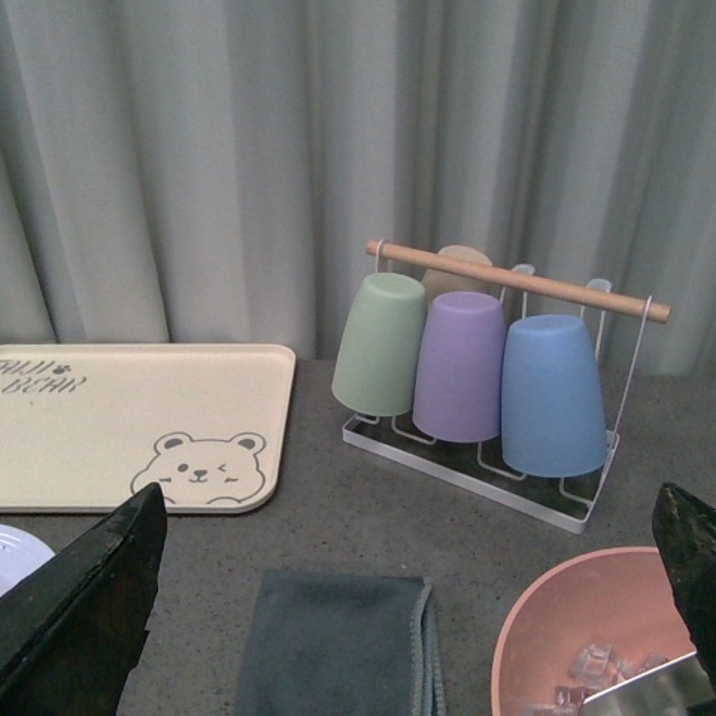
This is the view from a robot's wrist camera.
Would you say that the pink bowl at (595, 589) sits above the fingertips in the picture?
No.
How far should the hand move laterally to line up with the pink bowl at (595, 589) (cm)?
12.9 cm right.
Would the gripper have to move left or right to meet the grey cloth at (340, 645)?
Left.
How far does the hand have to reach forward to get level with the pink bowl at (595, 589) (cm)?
14.7 cm.
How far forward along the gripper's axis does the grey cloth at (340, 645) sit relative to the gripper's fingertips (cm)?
16.0 cm.
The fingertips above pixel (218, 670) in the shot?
Yes.
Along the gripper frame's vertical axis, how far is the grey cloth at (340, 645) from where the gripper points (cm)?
27.2 cm down.
